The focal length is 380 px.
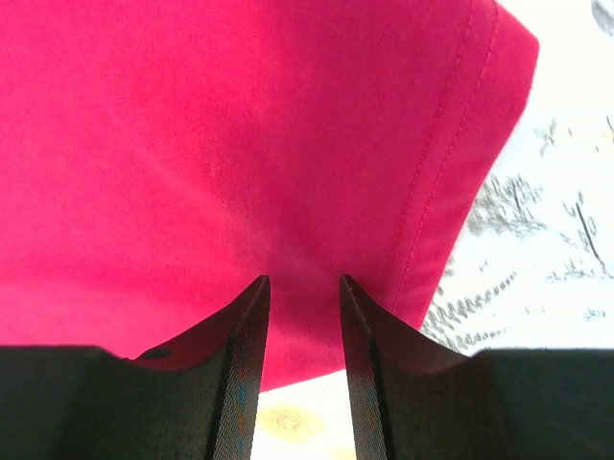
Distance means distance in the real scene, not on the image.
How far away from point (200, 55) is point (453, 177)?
86 mm

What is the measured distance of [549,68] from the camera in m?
0.100

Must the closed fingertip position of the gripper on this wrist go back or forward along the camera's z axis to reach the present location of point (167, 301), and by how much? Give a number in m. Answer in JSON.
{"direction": "forward", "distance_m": 0.024}

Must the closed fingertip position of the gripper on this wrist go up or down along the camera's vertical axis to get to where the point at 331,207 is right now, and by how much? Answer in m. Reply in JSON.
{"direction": "up", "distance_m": 0.029}

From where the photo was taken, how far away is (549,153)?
0.111 metres

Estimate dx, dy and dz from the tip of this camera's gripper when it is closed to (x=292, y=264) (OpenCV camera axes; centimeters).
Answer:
(-0.5, -0.7, 0.1)

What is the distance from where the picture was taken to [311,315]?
16.5 cm

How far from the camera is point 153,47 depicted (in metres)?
0.111

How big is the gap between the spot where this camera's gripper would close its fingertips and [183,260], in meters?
0.052

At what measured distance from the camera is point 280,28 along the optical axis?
0.103 meters

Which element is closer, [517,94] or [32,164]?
[517,94]

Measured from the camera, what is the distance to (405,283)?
14.6 cm

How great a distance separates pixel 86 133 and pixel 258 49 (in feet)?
0.229

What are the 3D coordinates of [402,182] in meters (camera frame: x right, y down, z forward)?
(0.031, -0.017, 0.124)

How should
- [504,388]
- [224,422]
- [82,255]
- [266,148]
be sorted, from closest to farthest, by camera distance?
[504,388], [224,422], [266,148], [82,255]

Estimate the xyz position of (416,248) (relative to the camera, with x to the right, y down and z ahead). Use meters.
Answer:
(0.040, 0.005, 0.137)

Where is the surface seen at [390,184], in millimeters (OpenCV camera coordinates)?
(28, -17, 125)

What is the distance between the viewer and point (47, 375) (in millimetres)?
33

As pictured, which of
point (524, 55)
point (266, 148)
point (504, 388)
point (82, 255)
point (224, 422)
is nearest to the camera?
point (504, 388)

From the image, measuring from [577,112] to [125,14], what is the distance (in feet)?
0.429

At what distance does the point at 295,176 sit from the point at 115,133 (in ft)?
0.211

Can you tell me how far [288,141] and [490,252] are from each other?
81mm

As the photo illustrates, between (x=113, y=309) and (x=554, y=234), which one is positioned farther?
(x=113, y=309)

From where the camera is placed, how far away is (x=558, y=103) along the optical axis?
0.104 meters

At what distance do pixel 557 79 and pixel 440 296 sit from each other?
83 mm

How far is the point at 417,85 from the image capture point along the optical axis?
0.348 ft

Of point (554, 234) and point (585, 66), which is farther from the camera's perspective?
point (554, 234)
